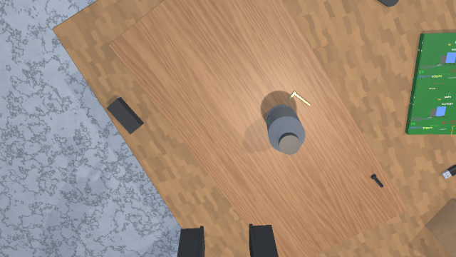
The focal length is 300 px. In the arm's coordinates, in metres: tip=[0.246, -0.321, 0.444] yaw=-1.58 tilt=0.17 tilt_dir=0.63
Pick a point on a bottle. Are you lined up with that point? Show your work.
Bottle: at (284, 129)
Spot straight below the gripper: (244, 86)
Gap right in the image ~ 0.061 m
Gap up in the image ~ -0.045 m
Image right, in the arm's axes = (cos(yaw), sin(yaw)) = (cos(-1.58), sin(-1.58)) = (-0.009, -1.000)
Image up, in the arm's axes = (-sin(yaw), cos(yaw)) = (1.000, -0.009)
Move = gap right * image right + gap up * image up = 0.061 * (-0.009, -1.000) + (-0.045) * (1.000, -0.009) = (-0.046, -0.061) m
New position = tip + move = (0.246, -0.321) + (-0.046, -0.061) = (0.200, -0.382) m
Length of the move = sqrt((-0.046)**2 + (-0.061)**2) = 0.076 m
Lined up (within 0.02 m)? 0.076 >= 0.02, so no
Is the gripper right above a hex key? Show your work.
Hex key: at (299, 97)
Spot straight below the gripper: (244, 86)
Gap right in the image ~ 0.097 m
Gap up in the image ~ -0.020 m
Image right, in the arm's axes = (cos(yaw), sin(yaw)) = (cos(-1.58), sin(-1.58)) = (-0.009, -1.000)
Image up, in the arm's axes = (-sin(yaw), cos(yaw)) = (1.000, -0.009)
Move = gap right * image right + gap up * image up = 0.097 * (-0.009, -1.000) + (-0.020) * (1.000, -0.009) = (-0.021, -0.097) m
New position = tip + move = (0.246, -0.321) + (-0.021, -0.097) = (0.225, -0.418) m
Length of the move = sqrt((-0.021)**2 + (-0.097)**2) = 0.099 m
Lined up (within 0.02 m)? 0.099 >= 0.02, so no
